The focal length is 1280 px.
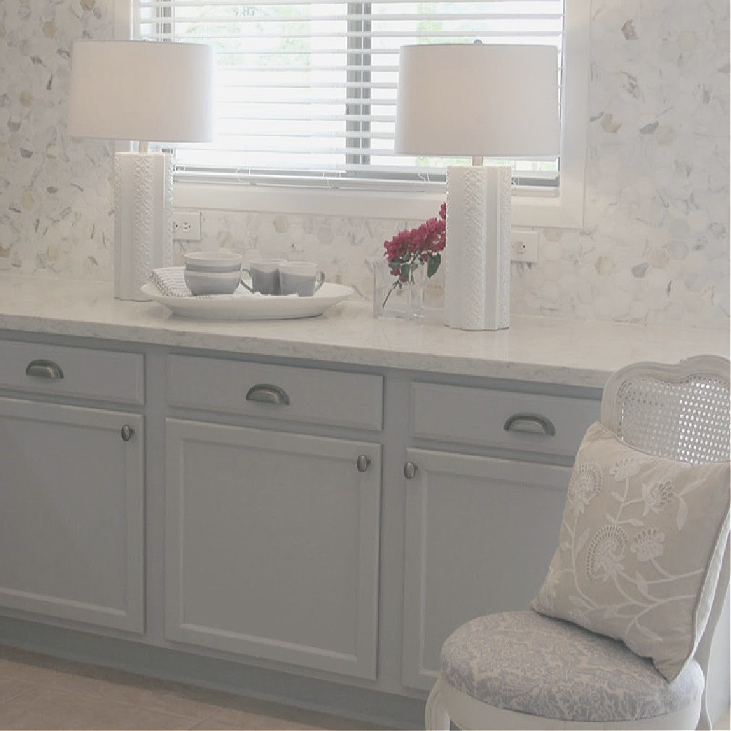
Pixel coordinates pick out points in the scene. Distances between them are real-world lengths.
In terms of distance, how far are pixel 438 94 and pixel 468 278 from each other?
0.41m

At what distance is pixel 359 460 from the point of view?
8.70 feet

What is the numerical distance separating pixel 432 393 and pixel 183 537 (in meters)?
0.70

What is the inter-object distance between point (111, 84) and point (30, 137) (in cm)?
71

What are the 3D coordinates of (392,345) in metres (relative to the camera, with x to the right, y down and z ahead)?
(0.05, -0.04, 2.61)

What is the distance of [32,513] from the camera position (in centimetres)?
303

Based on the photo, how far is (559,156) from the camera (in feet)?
9.98

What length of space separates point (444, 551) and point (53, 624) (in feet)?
3.39

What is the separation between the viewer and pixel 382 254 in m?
3.26

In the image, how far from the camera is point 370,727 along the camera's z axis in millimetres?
2805

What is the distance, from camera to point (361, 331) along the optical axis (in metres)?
2.79

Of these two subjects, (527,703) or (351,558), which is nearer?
(527,703)

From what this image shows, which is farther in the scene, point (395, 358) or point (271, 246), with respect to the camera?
point (271, 246)

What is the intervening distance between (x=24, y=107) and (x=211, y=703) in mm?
1789

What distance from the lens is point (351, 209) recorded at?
129 inches

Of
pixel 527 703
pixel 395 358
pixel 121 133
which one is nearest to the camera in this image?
pixel 527 703

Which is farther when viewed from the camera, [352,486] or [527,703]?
[352,486]

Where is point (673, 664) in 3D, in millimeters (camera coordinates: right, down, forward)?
(472, 457, 1964)

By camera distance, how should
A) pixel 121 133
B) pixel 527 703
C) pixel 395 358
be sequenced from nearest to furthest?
pixel 527 703, pixel 395 358, pixel 121 133

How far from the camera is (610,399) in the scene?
225 cm

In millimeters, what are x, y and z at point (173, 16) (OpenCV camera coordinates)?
(-520, -946, 3480)

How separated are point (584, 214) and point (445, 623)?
1.03 m

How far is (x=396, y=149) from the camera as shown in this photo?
9.21 ft
